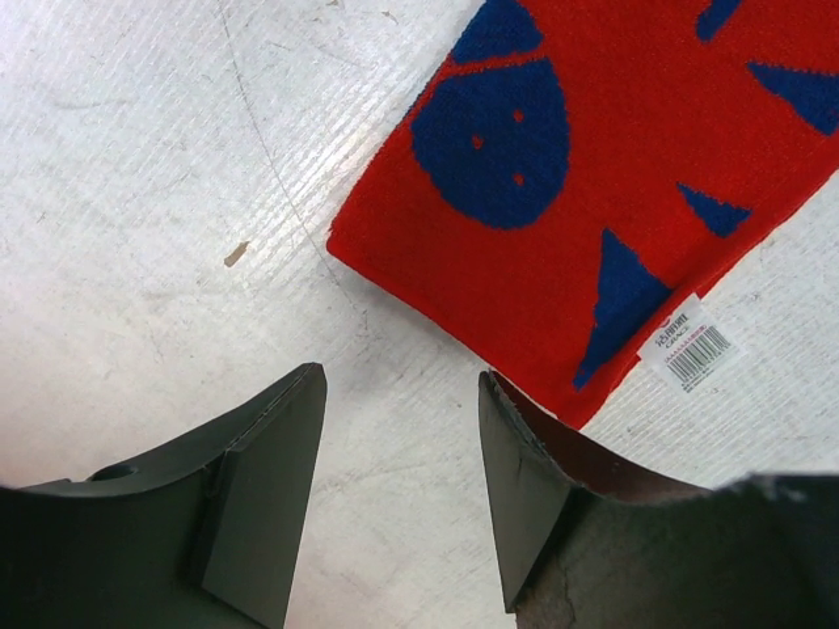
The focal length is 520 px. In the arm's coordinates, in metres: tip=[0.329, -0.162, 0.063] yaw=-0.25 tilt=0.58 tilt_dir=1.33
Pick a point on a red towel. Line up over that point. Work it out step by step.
Red towel: at (598, 151)
Spot straight below the gripper: (406, 326)
Offset right in the image ≈ 0.060 m
Offset up in the image ≈ 0.064 m
Image right, in the arm's axes = (cos(yaw), sin(yaw)) = (cos(-0.25), sin(-0.25)) = (0.969, -0.247)
Image up, in the arm's axes = (-sin(yaw), cos(yaw)) = (0.247, 0.969)
Move = offset right × image right + offset up × image up = 0.060 × (0.969, -0.247) + 0.064 × (0.247, 0.969) = (0.074, 0.047) m
New position = tip + move = (0.329, -0.162) + (0.074, 0.047) = (0.403, -0.115) m
Length of the move = √(0.074² + 0.047²) = 0.088 m
Already lined up (within 0.02 m)? 0.088 ≥ 0.02, so no
